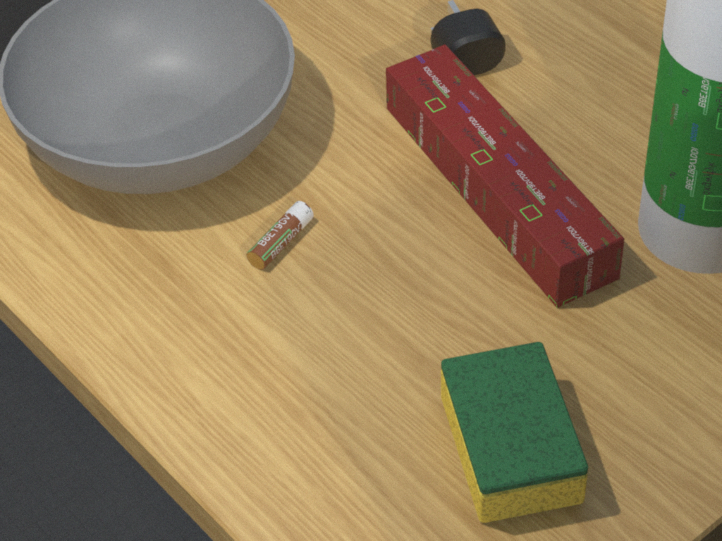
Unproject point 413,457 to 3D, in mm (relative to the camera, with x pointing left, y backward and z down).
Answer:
(-29, -928, 102)

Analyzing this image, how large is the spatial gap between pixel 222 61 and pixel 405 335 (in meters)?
0.25

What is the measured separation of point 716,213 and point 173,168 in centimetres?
31.5

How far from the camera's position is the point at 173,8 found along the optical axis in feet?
3.71

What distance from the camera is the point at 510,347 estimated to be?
93.4 cm

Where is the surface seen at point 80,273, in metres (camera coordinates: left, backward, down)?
(0.168, -1.025, 0.002)

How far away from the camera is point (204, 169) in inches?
39.92

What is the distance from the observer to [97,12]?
44.14 inches

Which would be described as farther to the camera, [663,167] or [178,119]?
[178,119]

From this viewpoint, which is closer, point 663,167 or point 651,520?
point 651,520

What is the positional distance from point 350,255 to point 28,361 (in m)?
1.15

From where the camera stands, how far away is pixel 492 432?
35.29 inches

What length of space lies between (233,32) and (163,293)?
203 mm

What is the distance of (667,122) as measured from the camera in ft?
3.10

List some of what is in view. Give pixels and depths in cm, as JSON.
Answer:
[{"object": "battery", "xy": [280, 235], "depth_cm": 102.3}, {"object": "bowl", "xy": [147, 88], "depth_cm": 112.7}]

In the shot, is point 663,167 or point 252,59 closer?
point 663,167

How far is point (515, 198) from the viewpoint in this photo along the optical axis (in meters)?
1.00

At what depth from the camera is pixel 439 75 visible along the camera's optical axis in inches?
42.50
